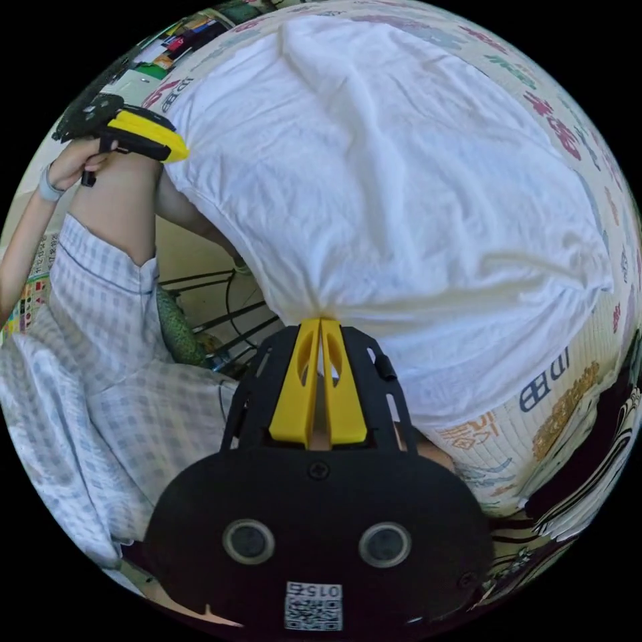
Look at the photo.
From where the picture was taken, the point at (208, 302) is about 93.1 centimeters away.
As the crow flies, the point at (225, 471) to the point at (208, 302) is 107.8 centimeters.
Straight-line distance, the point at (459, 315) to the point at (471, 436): 17.4 centimeters.
